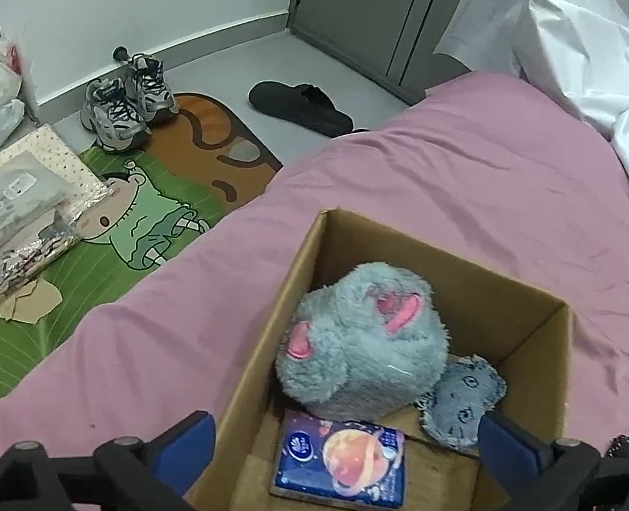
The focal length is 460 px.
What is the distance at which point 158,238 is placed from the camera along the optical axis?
86.1 centimetres

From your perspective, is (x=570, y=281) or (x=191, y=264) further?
(x=570, y=281)

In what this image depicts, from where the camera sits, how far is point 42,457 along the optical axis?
3.12 inches

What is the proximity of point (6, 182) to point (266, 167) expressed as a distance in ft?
1.951

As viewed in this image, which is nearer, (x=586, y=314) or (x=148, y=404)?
(x=148, y=404)

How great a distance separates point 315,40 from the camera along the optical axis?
1.428m

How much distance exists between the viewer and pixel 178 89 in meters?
1.171

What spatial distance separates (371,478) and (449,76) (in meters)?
1.196

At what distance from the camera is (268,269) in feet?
1.038

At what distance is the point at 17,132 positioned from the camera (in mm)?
964

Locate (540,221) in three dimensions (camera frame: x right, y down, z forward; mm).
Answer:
(216, -37, 402)

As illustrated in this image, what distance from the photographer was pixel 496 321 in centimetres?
25.8

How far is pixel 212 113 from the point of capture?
1115 mm

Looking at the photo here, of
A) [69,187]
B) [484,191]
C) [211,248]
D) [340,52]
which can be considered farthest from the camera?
[340,52]

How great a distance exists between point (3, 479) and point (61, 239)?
84.0cm

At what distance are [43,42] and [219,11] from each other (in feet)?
1.817

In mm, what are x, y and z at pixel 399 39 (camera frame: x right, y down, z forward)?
(236, -642, 1222)
